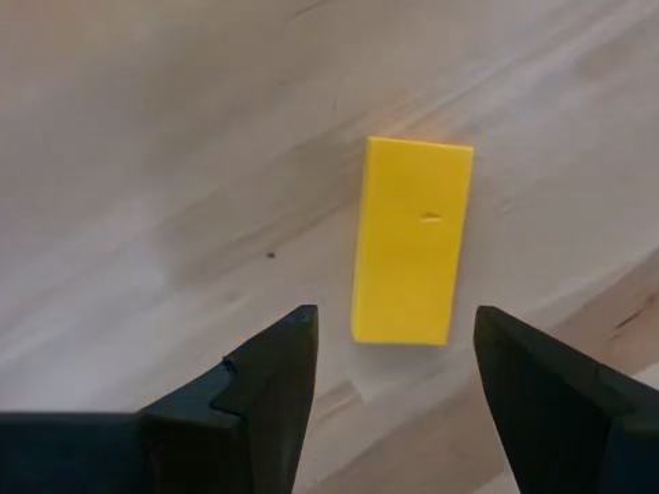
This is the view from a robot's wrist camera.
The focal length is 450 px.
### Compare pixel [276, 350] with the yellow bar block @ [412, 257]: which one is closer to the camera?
pixel [276, 350]

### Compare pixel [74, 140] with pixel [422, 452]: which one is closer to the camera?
pixel [74, 140]

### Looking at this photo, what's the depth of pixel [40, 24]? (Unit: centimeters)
12 cm.

